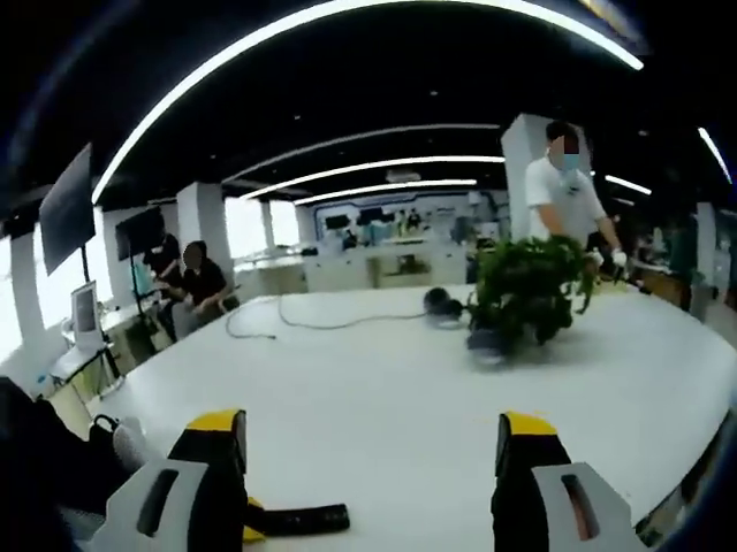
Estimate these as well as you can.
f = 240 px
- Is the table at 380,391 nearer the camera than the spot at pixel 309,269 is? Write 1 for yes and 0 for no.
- 1
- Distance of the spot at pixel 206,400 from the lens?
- 44 cm
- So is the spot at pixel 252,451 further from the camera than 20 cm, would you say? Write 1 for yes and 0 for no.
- 1
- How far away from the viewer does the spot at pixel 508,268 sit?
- 49 cm
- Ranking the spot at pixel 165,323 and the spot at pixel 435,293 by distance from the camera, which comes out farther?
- the spot at pixel 165,323
